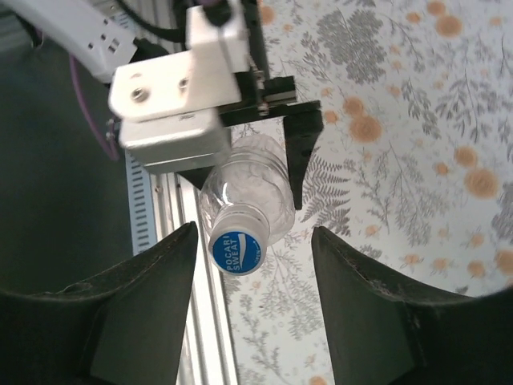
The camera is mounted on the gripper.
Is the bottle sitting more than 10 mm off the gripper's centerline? Yes
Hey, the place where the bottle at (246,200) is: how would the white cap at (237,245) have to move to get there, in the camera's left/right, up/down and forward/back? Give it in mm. 3 mm right, 21 mm up and 30 mm forward
